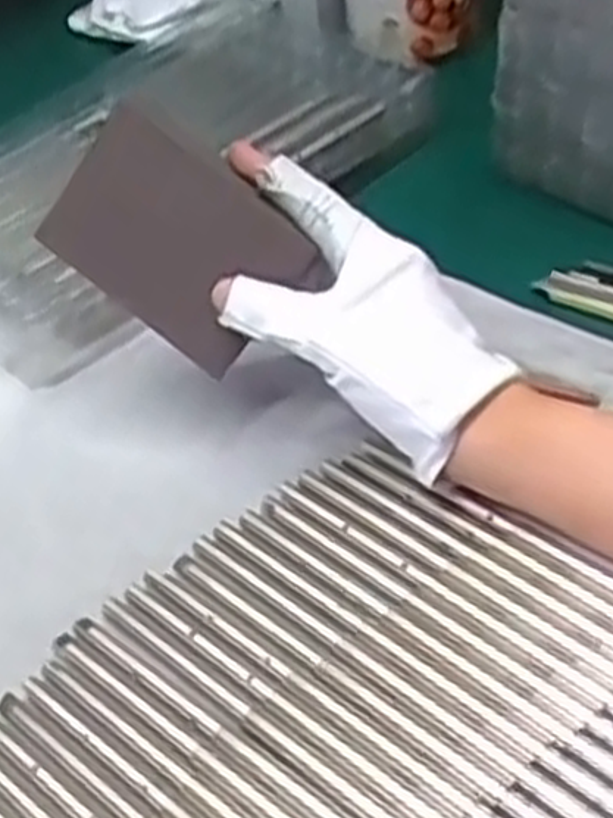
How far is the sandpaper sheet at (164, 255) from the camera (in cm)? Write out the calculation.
Opposite edges: (107, 118), (326, 287)
Actual size ≈ 11.0 cm
Apparent size = √((326 − 107)² + (287 − 118)²) = 277 px
Focal length ≈ 1180 px
Distance = focal length × actual size / apparent size = 1180 × 11.0 / 277 = 46.9 cm
